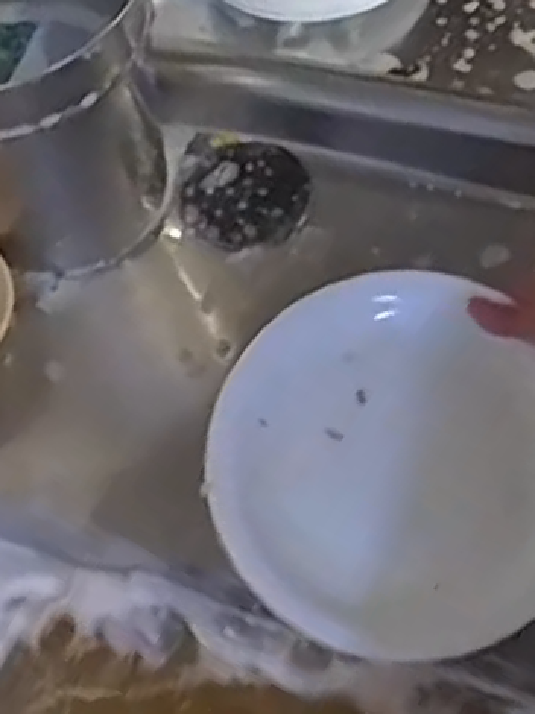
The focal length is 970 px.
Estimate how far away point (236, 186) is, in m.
0.725
